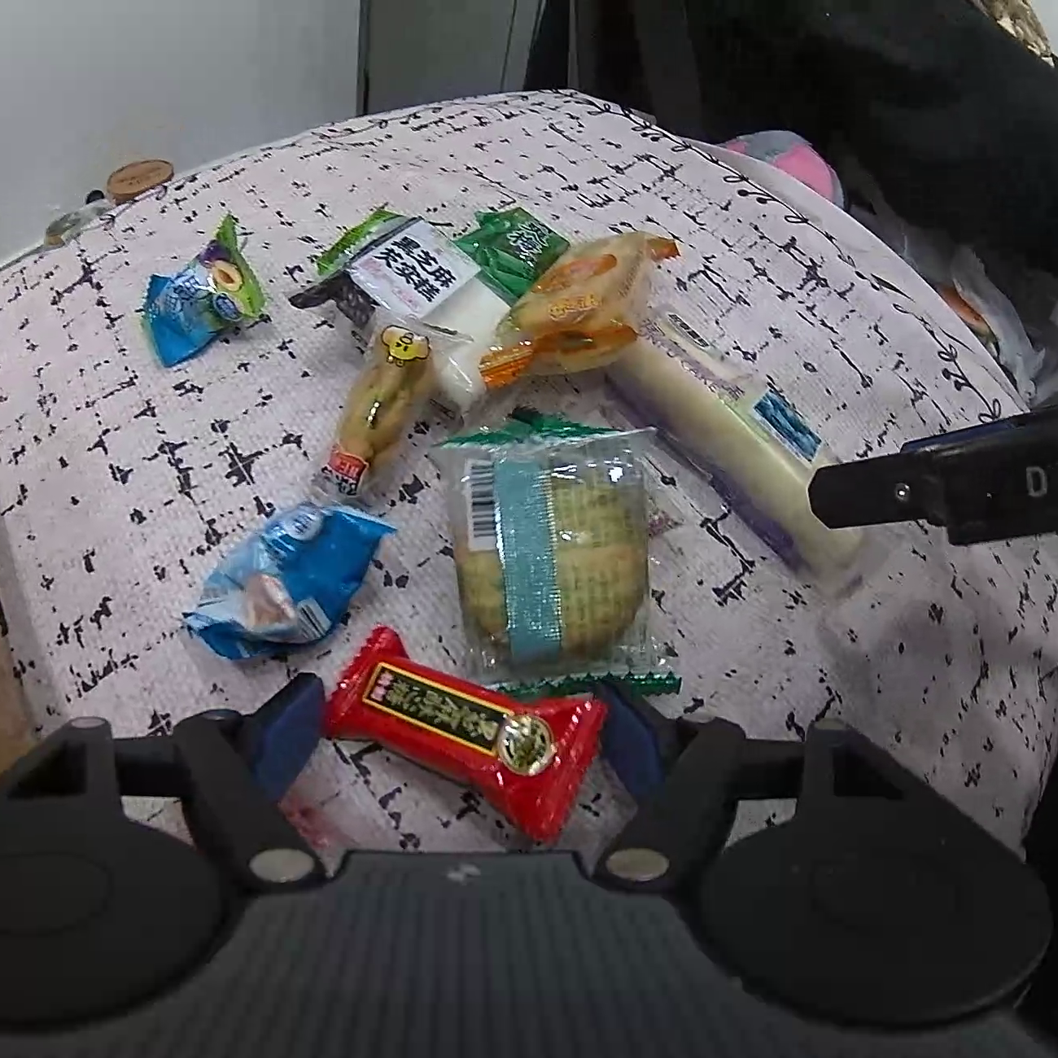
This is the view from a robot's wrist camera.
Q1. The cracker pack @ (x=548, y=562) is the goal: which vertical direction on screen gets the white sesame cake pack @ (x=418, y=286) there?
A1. down

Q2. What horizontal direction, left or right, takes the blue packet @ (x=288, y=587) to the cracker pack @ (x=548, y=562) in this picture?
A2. right

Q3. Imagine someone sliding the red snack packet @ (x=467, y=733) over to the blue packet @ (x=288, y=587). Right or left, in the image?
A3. left

